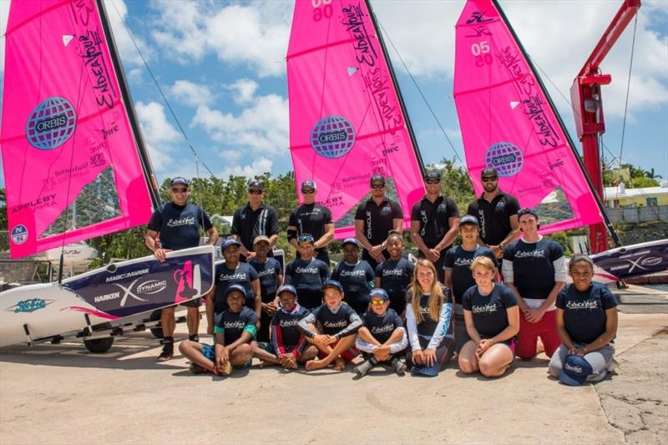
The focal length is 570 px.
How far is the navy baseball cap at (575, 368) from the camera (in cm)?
464.1
